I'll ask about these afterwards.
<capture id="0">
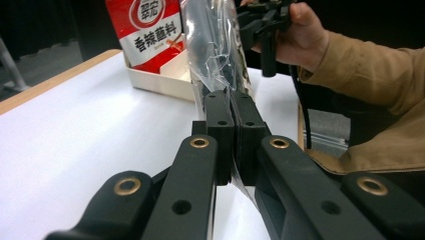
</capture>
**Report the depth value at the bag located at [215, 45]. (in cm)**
Its depth is about 13.9 cm.

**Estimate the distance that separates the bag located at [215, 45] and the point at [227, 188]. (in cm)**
Straight line: 20.9 cm.

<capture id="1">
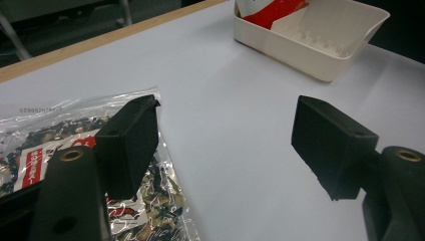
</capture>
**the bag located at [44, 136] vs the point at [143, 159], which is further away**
The bag located at [44, 136] is deeper.

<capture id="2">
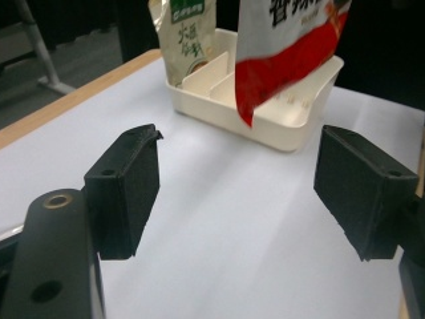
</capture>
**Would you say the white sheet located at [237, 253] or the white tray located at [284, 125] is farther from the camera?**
The white tray, by depth.

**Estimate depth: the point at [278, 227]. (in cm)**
Looks like 31.1 cm.

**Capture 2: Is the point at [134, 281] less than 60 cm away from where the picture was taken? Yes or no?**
Yes.

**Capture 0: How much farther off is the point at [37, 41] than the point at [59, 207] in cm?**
179.4 cm behind.

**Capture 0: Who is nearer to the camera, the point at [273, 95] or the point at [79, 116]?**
That would be the point at [79, 116].

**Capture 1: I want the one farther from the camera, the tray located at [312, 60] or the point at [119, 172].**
the tray located at [312, 60]

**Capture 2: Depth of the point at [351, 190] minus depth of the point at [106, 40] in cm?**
Approximately -226.8 cm.

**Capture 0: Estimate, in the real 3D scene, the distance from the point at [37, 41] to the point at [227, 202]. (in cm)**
It comes to 258.7 cm.

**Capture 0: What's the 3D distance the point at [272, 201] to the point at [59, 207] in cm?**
Roughly 27.9 cm.

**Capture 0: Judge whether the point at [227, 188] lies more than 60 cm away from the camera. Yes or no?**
No.

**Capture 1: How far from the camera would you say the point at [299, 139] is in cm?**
The camera is 10.1 cm from the point at [299, 139].

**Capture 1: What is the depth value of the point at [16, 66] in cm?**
About 35.8 cm.

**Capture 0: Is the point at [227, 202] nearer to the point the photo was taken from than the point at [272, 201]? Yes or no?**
No.

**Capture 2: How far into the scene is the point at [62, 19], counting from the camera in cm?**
216.9 cm.

